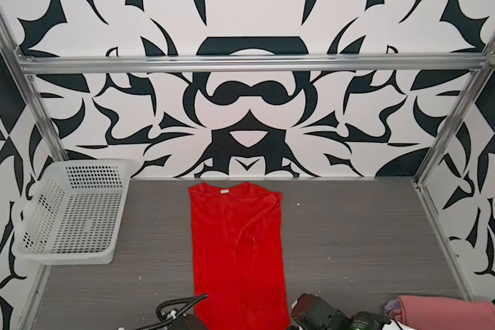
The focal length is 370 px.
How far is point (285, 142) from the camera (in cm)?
117.8
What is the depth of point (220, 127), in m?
1.119
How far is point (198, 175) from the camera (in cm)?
128.1
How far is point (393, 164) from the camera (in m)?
1.235
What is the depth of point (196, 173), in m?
1.265
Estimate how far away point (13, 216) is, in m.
0.965
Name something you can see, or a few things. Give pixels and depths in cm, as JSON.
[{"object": "white plastic basket", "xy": [74, 212], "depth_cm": 114.3}]
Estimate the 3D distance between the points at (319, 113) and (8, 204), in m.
0.892
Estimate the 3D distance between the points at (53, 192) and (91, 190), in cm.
11.2
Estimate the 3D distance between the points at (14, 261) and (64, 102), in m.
0.462
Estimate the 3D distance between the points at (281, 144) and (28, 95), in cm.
74.7
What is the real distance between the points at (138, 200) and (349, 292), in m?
0.687
